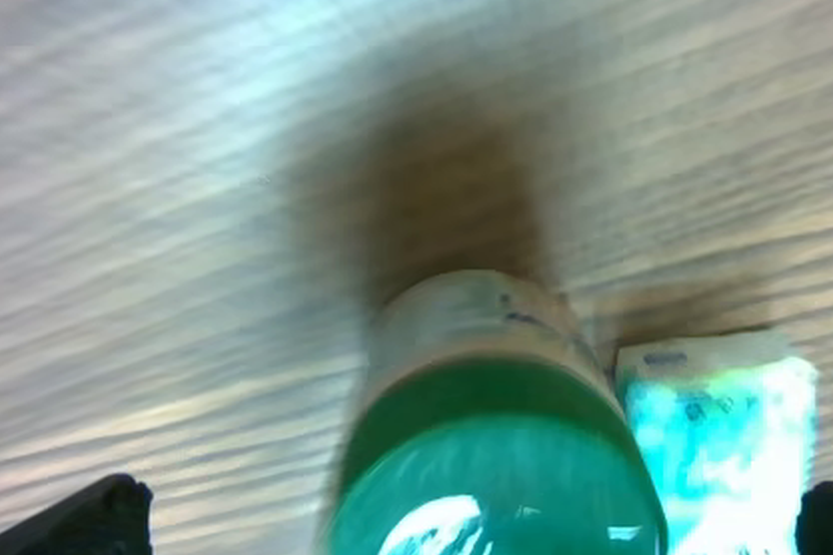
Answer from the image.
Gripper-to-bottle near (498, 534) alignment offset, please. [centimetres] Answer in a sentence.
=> Along its own axes, the gripper should go toward the bottle by 0.2 cm right and 1.2 cm down.
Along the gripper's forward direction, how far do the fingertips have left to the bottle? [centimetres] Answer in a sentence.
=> Measured along the approach axis, the fingertips are short of the bottle by 0.7 cm.
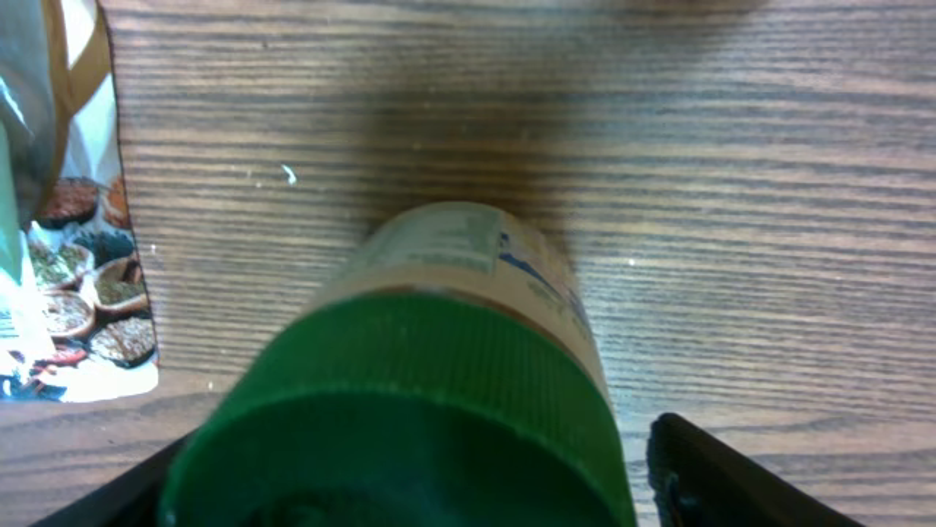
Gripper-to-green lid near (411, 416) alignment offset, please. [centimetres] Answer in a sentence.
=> Along its own axes, the gripper should go toward the green lid near (411, 416) by 0.6 cm left and 3.3 cm up.
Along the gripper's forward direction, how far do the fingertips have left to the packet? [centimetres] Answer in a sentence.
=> Measured along the approach axis, the fingertips are short of the packet by 4.5 cm.
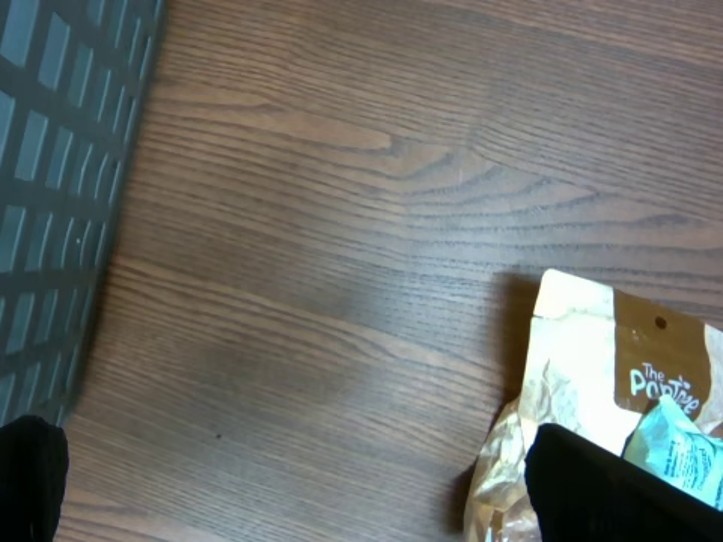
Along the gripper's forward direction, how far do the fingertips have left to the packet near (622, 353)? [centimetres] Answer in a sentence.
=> Measured along the approach axis, the fingertips are short of the packet near (622, 353) by 14.2 cm.
